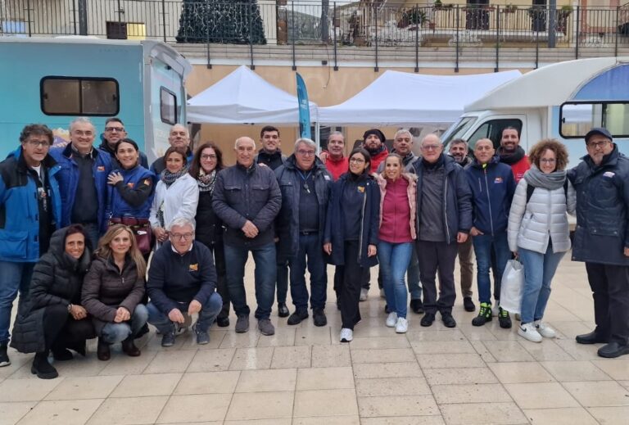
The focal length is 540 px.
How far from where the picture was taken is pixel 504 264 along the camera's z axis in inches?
198

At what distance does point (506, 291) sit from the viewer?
4.75 m

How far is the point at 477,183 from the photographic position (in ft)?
16.2

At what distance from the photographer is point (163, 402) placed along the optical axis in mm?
3625

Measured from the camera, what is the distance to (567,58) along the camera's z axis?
619 inches

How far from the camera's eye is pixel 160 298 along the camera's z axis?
4426mm

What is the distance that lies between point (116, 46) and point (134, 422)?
5.42 metres

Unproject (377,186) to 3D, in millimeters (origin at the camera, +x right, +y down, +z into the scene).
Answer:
(559, -234, 4816)

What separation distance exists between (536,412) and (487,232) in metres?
1.85

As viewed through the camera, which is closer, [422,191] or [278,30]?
[422,191]

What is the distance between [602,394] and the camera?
11.9 ft

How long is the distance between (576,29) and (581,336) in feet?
48.2

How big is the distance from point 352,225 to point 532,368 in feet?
6.02

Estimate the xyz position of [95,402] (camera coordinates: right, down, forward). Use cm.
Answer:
(-148, 128, 364)

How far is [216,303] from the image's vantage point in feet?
15.1

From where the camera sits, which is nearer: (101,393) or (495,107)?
(101,393)

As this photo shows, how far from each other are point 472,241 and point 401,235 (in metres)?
0.79

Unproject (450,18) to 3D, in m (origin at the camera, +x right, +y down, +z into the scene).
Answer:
(4.46, -6.35, 17.66)

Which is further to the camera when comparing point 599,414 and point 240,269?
point 240,269

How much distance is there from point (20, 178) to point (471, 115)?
6.73 meters

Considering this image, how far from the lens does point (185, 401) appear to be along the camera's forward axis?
143 inches

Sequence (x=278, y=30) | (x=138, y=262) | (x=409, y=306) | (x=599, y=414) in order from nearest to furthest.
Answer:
(x=599, y=414) < (x=138, y=262) < (x=409, y=306) < (x=278, y=30)

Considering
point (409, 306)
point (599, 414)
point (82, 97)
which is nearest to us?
point (599, 414)
